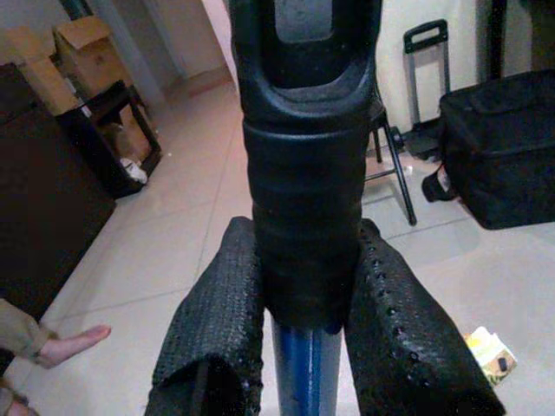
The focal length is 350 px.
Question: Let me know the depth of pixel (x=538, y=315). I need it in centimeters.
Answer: 73.8

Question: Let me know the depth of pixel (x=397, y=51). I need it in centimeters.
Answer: 123.4

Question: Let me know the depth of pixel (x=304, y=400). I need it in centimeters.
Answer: 10.3

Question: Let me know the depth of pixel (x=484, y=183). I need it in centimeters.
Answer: 87.9

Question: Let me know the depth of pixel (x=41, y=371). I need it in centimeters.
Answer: 107.5

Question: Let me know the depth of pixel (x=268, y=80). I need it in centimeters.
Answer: 6.1

